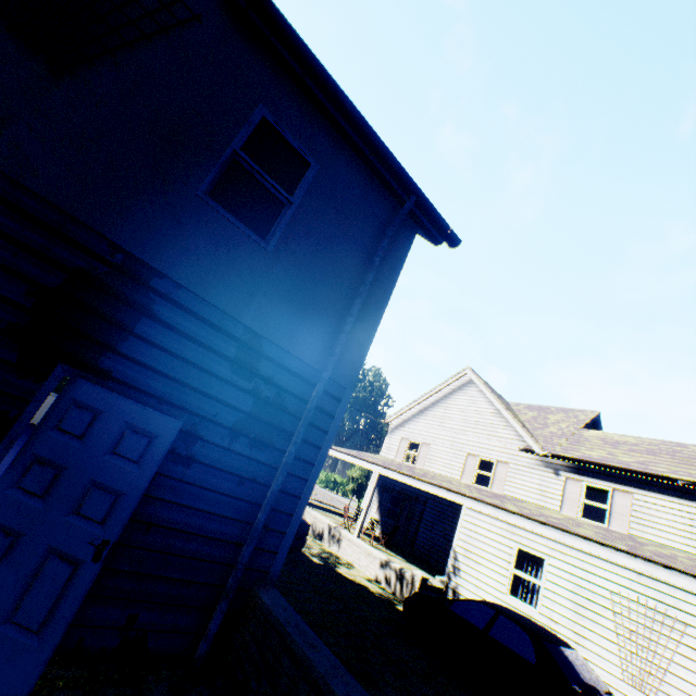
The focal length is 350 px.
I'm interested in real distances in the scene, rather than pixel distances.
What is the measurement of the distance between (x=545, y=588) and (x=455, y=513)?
8.29m

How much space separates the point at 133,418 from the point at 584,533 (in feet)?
42.1

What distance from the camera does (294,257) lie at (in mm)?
4695

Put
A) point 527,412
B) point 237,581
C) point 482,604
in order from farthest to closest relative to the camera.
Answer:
1. point 527,412
2. point 482,604
3. point 237,581

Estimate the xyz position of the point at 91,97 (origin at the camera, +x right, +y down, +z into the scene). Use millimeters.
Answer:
(-2472, -2420, 3359)

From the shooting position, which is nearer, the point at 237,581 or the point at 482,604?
the point at 237,581

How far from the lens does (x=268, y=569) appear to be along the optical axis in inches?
172

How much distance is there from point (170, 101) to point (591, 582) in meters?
13.9

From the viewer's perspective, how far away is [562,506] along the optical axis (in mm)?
15203

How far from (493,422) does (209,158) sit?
19.3m

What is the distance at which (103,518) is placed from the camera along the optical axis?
2.93 metres

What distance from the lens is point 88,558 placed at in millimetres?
2826

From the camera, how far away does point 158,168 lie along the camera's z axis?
3.70 meters

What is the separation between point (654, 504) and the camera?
13.2 m

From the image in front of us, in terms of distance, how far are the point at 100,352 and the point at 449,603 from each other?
9.13 metres

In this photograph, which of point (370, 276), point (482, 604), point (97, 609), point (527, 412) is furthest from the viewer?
point (527, 412)

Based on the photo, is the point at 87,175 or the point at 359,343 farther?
the point at 359,343

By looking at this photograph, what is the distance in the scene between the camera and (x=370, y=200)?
5574 millimetres

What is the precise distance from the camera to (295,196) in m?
4.71

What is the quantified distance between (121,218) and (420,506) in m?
20.6

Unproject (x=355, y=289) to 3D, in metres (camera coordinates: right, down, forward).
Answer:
(0.11, -0.89, 5.34)

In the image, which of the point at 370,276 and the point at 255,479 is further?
the point at 370,276

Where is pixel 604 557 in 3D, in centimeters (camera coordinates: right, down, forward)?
(715, 584, 971)
